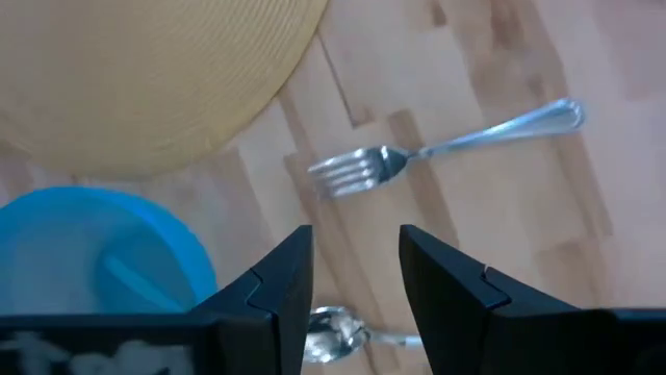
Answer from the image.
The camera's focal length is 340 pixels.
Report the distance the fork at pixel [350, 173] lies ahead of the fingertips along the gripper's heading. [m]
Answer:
I'd say 0.140 m.
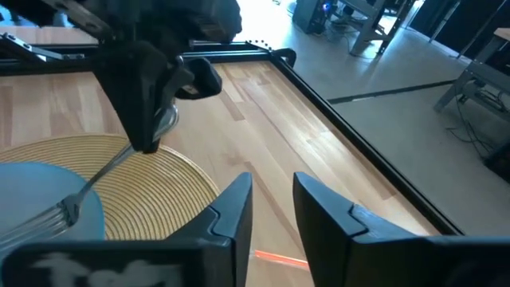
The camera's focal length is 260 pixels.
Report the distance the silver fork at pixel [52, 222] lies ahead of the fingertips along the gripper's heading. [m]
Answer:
I'd say 0.112 m.
